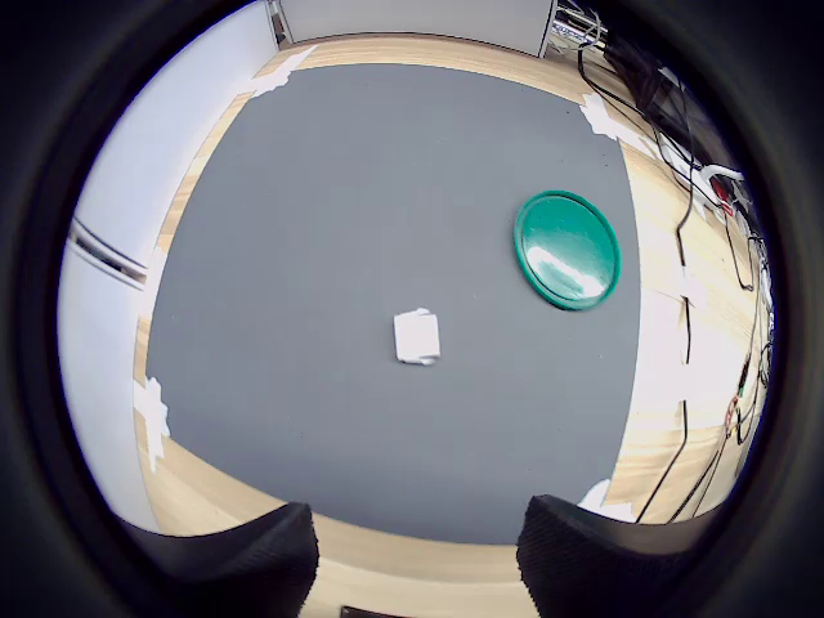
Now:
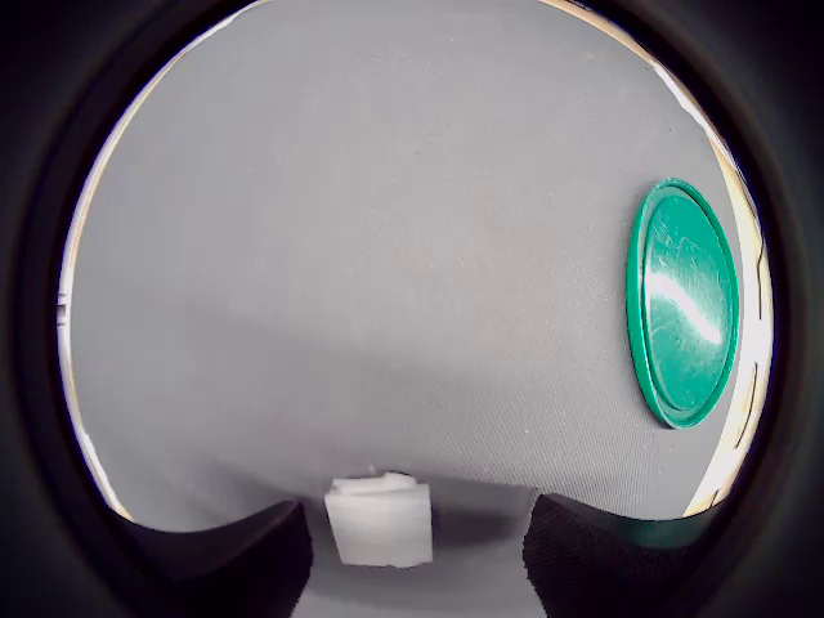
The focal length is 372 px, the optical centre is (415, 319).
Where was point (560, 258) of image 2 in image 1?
[481, 234]
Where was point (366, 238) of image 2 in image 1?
[409, 231]
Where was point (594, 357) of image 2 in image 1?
[500, 269]
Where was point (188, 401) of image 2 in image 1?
[324, 297]
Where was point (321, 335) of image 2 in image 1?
[394, 263]
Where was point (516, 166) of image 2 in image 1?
[463, 203]
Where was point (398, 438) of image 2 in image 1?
[423, 299]
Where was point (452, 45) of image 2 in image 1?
[439, 146]
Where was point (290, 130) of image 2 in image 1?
[374, 189]
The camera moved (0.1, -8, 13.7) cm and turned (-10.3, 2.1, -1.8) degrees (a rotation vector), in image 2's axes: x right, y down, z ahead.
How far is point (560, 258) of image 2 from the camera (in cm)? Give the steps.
Same point in image 1: (481, 234)
Lens distortion: too large to triangulate
Depth ≈ 8.1 cm
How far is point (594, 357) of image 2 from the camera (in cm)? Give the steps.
Same point in image 1: (500, 269)
Lens distortion: too large to triangulate
Depth ≈ 8.1 cm
